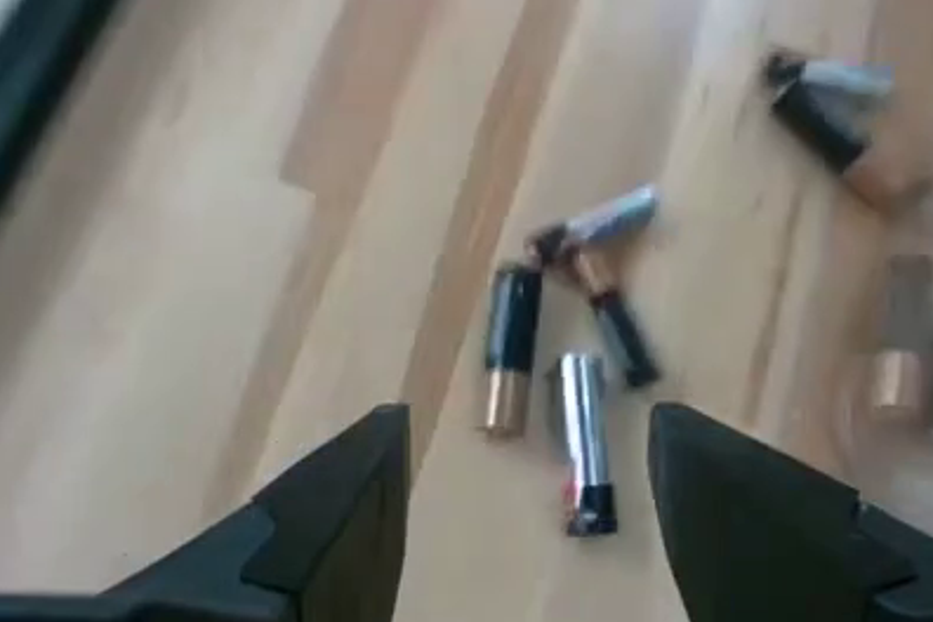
Tell me how far into the scene the small dark battery @ (x=517, y=281) sits, measured from the camera. Measure in mm. Answer in JSON.
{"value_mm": 227}
